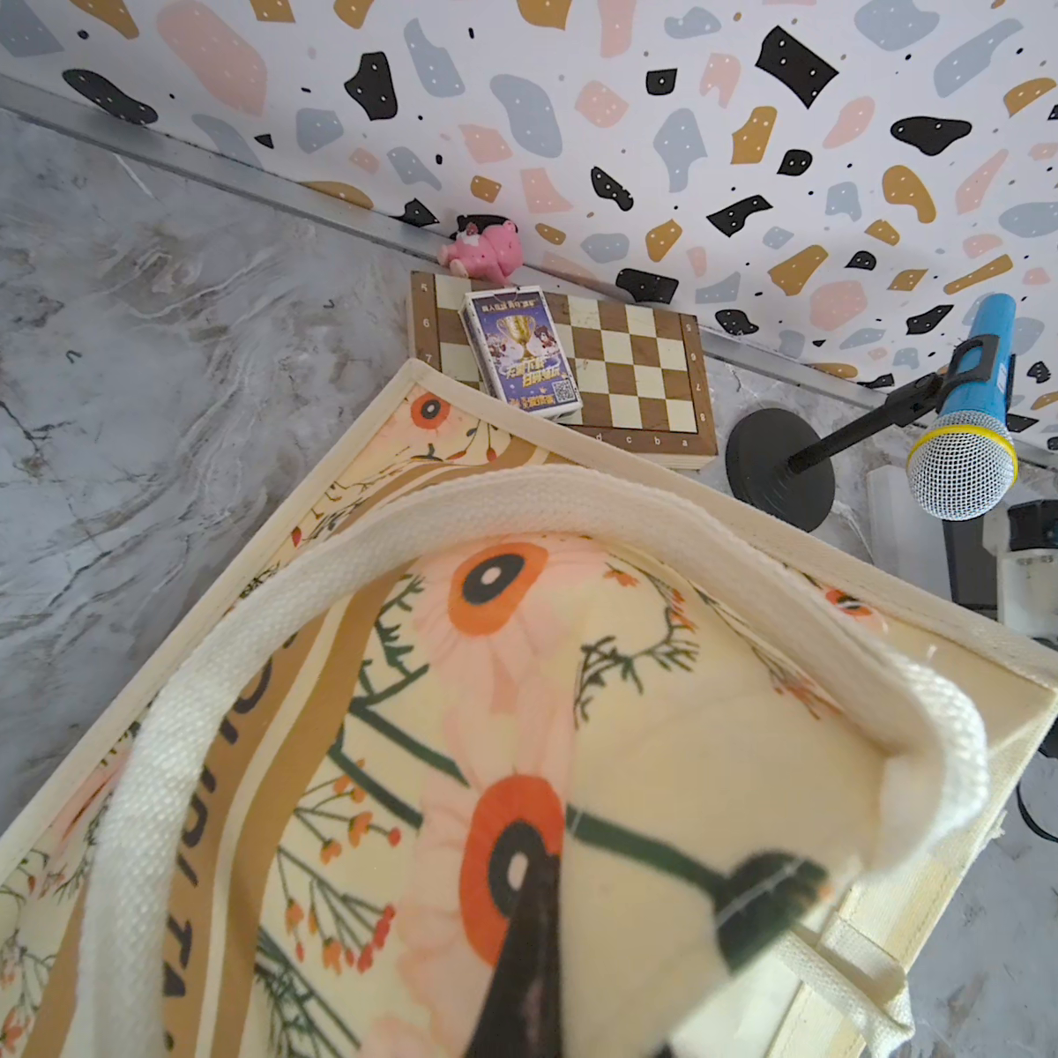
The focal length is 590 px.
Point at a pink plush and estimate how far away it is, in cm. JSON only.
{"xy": [486, 255], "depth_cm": 44.5}
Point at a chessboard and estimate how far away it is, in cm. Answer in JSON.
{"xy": [632, 346], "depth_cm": 46.9}
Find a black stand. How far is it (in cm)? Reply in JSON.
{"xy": [779, 482], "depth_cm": 52.0}
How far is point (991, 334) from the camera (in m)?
0.369
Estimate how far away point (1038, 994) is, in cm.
54.0
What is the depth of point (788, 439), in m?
0.537
